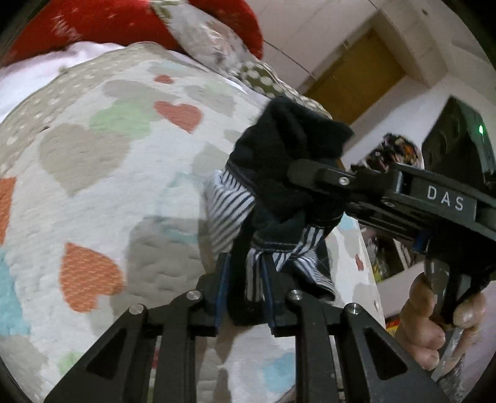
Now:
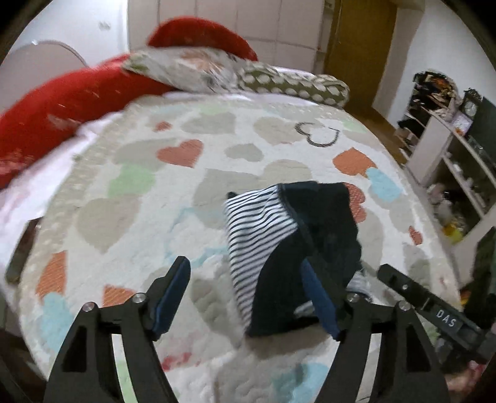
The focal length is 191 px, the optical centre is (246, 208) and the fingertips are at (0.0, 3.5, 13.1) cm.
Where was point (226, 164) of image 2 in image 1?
[223, 145]
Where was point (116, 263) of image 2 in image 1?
[89, 214]
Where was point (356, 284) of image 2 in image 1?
[318, 282]
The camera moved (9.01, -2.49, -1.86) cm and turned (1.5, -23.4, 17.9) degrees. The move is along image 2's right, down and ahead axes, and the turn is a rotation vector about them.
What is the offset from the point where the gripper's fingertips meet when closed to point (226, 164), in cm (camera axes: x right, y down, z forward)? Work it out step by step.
In image 1: (223, 145)
Lens distortion: small
With the camera's turn undone = (223, 145) rotated by (-1.5, 23.4, -17.9) degrees = (283, 147)
Parallax in x = 283 - 226 = 57 px
Pixels from centre = 283 - 246 = 37 px
Depth = (focal length · move right - pixels from centre · move ahead) / parallax = (191 · 9.01 - 37 · (-1.86)) / 57 = (1720.91 - (-68.82)) / 57 = 1789.73 / 57 = 31.4 cm
Right of the camera ≈ -3.4 cm
Down from the camera ≈ -7.4 cm
Offset = (right, down, depth) - fingertips = (-3.4, -7.4, 31.4) - (0.0, 3.5, 13.1) = (-3.4, -10.9, 18.3) cm
Is that point where the fingertips would close? no
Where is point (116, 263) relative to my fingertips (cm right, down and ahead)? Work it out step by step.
In image 1: (89, 214)
Lens distortion: noticeable, but triangulation still works here
With the camera's turn undone = (89, 214) rotated by (-1.5, 23.4, -17.9) degrees = (198, 246)
Parallax in x = 198 - 116 = 82 px
Pixels from centre = 198 - 246 = -48 px
Depth = (focal length · move right - pixels from centre · move ahead) / parallax = (191 · 9.01 - (-48) · (-1.86)) / 82 = (1720.91 - 89.28) / 82 = 1631.63 / 82 = 19.9 cm
Right of the camera ≈ -16.8 cm
Down from the camera ≈ 7.1 cm
Offset = (right, down, depth) - fingertips = (-16.8, 7.1, 19.9) - (0.0, 3.5, 13.1) = (-16.8, 3.6, 6.8) cm
Is that point where the fingertips would close? no
